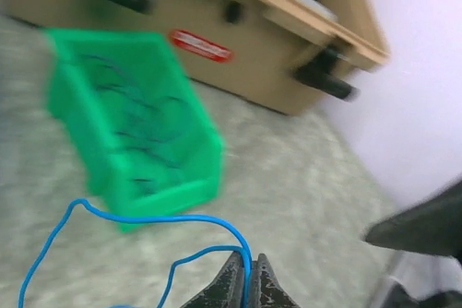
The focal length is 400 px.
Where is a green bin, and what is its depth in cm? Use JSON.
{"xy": [124, 100], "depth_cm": 44.8}
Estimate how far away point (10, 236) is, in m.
0.327
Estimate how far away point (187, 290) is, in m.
0.399
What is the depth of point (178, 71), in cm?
41.5
